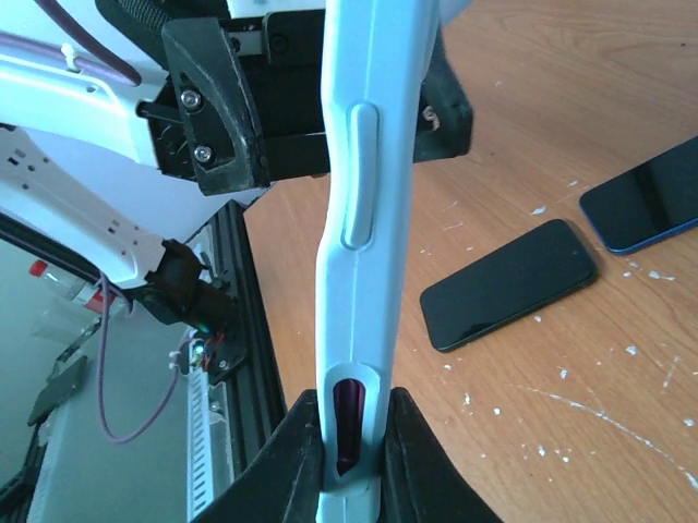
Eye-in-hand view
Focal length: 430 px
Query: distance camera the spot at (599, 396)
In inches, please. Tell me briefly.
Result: From the lens, the spot at (599, 396) is about 11.2 inches away.
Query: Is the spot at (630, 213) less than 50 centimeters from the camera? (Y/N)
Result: Y
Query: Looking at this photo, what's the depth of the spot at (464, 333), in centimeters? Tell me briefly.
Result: From where the picture was taken, the spot at (464, 333) is about 36.4 centimeters away.
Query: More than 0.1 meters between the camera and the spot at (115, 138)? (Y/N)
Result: Y
